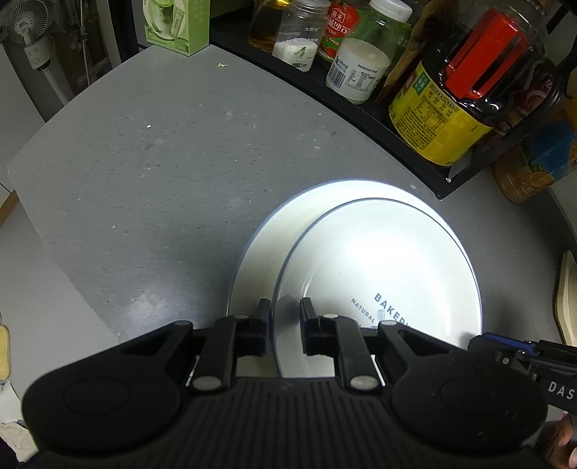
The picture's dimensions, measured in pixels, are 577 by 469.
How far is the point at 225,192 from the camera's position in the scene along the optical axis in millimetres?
215

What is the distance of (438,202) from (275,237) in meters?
0.20

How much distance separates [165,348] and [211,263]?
0.12 metres

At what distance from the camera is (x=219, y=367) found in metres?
0.07

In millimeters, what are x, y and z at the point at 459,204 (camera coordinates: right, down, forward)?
(203, -49, 271)

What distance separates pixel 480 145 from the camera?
200 mm

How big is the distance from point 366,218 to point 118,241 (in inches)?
7.34

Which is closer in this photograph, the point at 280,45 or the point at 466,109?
the point at 466,109

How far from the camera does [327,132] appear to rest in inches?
10.04

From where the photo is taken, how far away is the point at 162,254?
0.19m

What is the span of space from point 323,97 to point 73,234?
27.3cm

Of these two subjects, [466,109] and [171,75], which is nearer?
[466,109]

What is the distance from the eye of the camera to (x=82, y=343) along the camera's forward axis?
15.6 centimetres

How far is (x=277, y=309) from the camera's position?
151 millimetres

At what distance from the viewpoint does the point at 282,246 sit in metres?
0.16

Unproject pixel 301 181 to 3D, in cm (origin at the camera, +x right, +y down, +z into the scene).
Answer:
(1.4, -5.6, 23.1)

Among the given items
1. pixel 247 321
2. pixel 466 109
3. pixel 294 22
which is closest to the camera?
pixel 247 321

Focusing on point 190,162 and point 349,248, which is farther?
point 190,162

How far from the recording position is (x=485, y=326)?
23.4cm

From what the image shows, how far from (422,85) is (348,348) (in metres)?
0.23

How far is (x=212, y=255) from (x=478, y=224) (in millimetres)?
297

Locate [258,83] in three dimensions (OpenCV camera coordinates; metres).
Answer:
(-0.029, -0.175, 0.257)

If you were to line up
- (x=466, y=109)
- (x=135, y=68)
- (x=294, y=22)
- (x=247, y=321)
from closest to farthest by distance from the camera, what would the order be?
(x=247, y=321) < (x=466, y=109) < (x=294, y=22) < (x=135, y=68)
